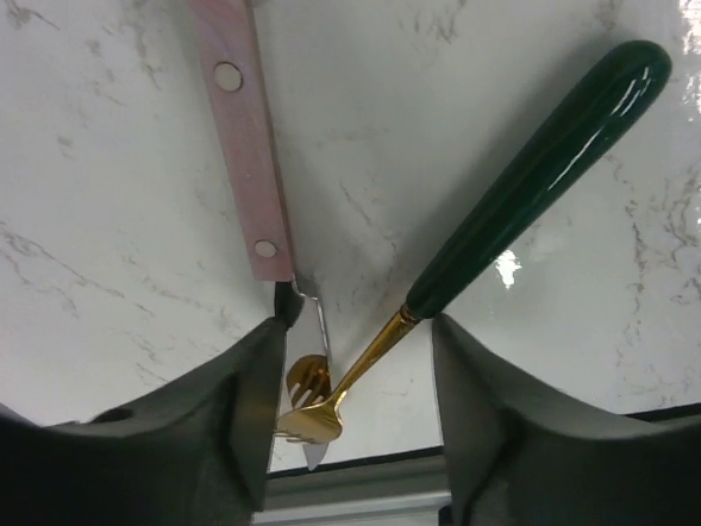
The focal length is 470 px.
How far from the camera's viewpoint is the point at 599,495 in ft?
0.16

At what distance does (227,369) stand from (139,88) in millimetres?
70

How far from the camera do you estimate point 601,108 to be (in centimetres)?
9.1

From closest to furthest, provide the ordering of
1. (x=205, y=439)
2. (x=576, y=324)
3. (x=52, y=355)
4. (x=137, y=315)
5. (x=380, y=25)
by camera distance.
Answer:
(x=205, y=439)
(x=380, y=25)
(x=576, y=324)
(x=137, y=315)
(x=52, y=355)

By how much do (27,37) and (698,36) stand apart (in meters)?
0.14

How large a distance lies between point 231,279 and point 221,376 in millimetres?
60

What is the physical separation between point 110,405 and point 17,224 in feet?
0.33

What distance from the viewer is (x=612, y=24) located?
0.297ft

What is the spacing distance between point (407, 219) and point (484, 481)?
0.07 metres

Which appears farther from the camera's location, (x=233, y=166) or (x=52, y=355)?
(x=52, y=355)

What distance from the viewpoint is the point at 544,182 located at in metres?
0.10

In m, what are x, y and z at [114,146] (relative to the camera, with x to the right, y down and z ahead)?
(-0.062, -0.030, 0.124)

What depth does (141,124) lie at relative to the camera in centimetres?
11.8

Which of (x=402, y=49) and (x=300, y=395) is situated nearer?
(x=402, y=49)

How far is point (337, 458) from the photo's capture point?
214mm

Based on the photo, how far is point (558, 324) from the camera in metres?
0.14

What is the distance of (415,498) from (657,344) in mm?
140

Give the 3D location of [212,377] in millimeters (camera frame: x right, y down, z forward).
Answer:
(-27, 23, 92)

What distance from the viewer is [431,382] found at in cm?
17.0

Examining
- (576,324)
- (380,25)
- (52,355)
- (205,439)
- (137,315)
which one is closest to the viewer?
(205,439)

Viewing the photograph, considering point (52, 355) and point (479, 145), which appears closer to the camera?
point (479, 145)

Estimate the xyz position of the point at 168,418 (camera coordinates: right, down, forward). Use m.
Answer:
(-0.027, 0.023, 0.070)

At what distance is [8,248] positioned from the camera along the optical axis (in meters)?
0.15
